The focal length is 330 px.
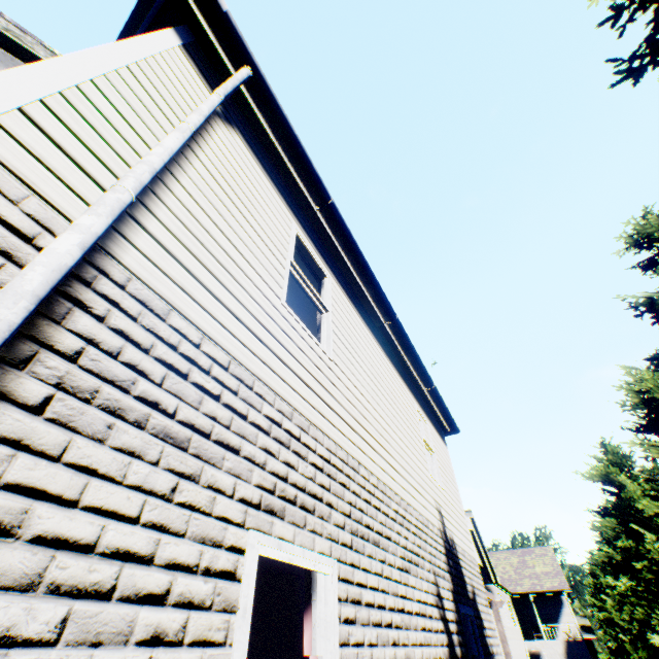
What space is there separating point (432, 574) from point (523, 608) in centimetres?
4267

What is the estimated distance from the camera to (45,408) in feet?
3.91

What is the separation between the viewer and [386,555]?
3.35m

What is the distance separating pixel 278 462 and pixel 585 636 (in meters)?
63.0

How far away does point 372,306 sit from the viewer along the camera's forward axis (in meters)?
6.26

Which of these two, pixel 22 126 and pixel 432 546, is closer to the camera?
pixel 22 126

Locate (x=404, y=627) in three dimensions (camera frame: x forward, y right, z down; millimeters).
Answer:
(3141, 712, 2841)

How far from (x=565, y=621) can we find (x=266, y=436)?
152 feet

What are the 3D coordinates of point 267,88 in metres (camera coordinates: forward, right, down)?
(3.84, -0.73, -2.81)

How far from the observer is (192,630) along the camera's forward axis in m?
1.38

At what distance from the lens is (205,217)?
253 cm

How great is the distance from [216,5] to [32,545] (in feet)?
15.0

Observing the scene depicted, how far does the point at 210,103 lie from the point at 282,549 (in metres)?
3.64

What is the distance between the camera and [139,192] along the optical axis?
183 centimetres

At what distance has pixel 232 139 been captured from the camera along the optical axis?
3.49m

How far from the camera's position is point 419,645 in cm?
331

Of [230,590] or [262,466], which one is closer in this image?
[230,590]

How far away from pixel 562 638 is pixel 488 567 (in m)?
37.5

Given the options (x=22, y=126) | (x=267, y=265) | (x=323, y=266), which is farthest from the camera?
(x=323, y=266)

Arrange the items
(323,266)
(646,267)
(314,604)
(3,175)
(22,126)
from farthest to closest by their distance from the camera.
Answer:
(646,267) → (323,266) → (314,604) → (22,126) → (3,175)

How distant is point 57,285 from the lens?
127cm

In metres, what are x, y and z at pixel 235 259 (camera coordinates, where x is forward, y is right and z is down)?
(2.71, -0.77, -0.57)
